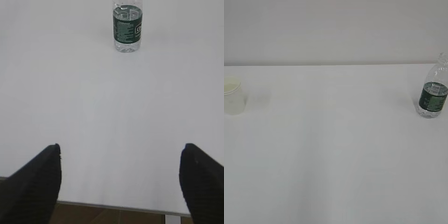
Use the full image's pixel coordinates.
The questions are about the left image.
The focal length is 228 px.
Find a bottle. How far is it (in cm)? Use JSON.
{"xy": [128, 25], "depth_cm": 45.1}
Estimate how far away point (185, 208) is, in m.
0.31
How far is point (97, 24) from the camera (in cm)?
57.2
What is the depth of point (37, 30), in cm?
55.6
